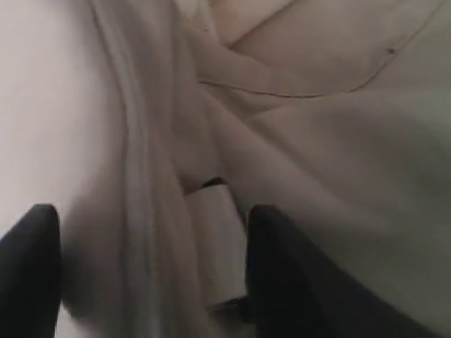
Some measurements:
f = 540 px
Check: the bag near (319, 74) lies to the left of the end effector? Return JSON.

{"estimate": false}

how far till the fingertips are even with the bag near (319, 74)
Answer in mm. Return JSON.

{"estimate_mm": 164}

